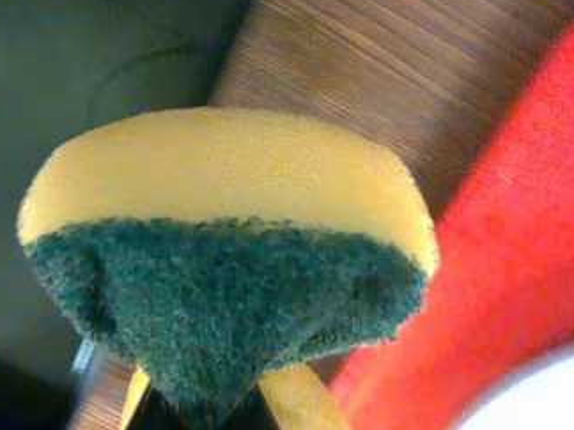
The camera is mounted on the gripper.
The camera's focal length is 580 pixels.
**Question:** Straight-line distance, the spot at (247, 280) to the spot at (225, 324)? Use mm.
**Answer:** 7

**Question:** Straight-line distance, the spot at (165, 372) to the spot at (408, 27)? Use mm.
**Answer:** 166

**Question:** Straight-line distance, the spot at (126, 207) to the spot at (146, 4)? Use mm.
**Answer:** 152

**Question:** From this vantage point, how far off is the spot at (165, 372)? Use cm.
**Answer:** 7.4

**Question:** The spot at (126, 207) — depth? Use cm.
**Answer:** 6.8

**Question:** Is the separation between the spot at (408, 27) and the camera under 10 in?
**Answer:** Yes.

